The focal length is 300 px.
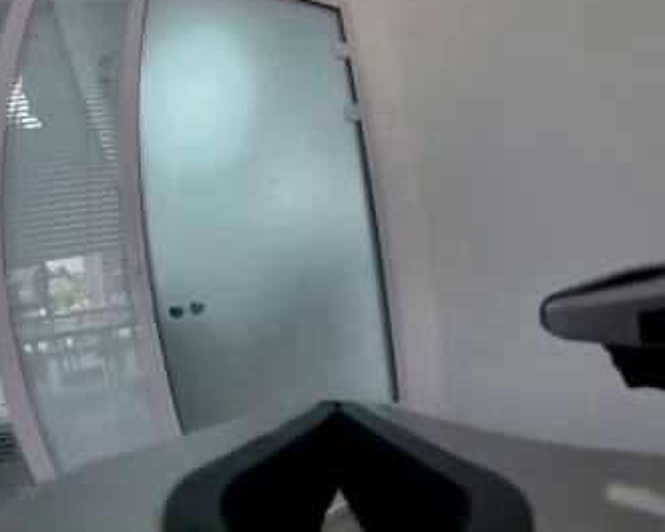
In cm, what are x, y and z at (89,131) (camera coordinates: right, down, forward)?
(-69.5, -38.2, 67.6)

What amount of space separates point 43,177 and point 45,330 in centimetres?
41.8

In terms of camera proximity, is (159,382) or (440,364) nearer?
(159,382)

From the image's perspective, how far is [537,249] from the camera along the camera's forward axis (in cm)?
90.3

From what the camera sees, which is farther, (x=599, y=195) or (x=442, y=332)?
(x=442, y=332)

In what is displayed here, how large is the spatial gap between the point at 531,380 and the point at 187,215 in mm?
1288

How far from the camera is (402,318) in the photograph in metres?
1.22

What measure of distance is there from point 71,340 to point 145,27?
1.02 m

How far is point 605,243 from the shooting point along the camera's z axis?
0.72m

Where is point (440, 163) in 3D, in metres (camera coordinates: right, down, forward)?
(0.446, -0.417, 1.166)

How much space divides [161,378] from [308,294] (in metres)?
0.54

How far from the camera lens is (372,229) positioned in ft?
3.91

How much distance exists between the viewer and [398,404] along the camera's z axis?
47.54 inches

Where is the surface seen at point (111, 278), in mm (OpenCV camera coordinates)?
(-605, 38, 720)

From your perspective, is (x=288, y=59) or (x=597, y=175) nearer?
(x=597, y=175)

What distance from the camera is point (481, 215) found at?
1.06 meters

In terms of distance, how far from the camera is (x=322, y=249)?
1077 mm

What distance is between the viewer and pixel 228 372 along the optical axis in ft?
2.93

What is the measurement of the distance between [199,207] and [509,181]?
102.8 cm

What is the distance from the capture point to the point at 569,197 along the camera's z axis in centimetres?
78.8

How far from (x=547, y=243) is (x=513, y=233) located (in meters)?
0.12
